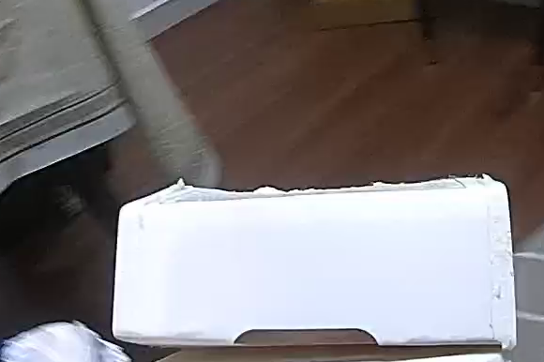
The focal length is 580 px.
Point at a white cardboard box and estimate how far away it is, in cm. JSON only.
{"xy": [392, 262], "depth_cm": 10.0}
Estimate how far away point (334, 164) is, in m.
1.179
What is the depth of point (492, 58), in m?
1.381
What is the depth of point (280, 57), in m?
1.605
